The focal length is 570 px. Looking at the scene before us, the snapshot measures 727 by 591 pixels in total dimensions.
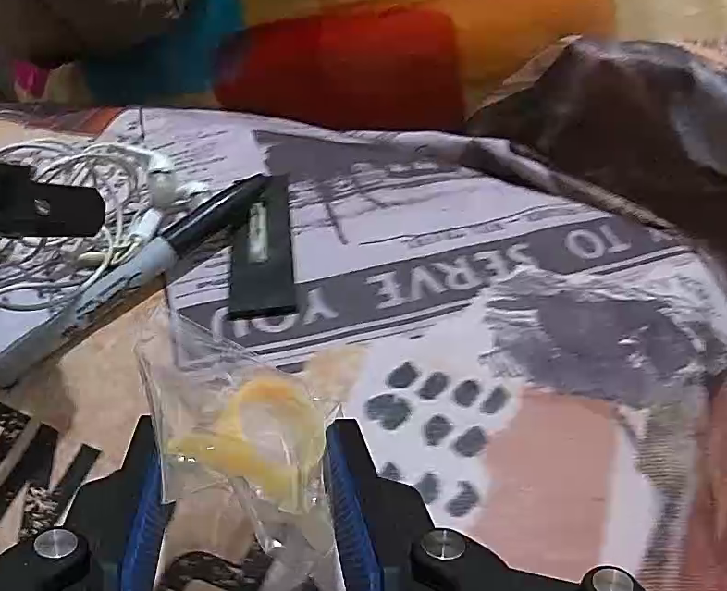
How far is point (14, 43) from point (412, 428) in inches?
14.46

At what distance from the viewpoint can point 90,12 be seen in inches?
10.95

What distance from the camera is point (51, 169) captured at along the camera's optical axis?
10.48 inches

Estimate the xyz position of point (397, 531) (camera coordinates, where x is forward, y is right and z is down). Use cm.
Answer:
(8.3, 0.6, 3.6)

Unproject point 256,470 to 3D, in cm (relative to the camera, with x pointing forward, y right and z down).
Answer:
(11.9, -2.2, 3.8)

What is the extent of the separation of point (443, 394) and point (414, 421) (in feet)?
0.04

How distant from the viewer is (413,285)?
0.21 metres

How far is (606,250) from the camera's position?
216 mm

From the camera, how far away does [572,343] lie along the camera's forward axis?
0.617 feet

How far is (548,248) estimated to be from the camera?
0.22 m

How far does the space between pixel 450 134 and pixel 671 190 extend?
5.21 inches

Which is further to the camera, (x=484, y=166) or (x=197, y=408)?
(x=484, y=166)

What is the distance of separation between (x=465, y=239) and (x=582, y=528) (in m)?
0.12

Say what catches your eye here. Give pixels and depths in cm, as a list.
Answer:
- multicoloured blanket (406, 0): 31.3 cm
- flat black strip (263, 259): 21.2 cm
- black marker (129, 277): 19.5 cm

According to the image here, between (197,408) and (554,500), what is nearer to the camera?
(197,408)

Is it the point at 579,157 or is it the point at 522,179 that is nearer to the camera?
the point at 522,179

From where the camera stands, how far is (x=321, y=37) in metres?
0.33

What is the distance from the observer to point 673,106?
0.848 ft
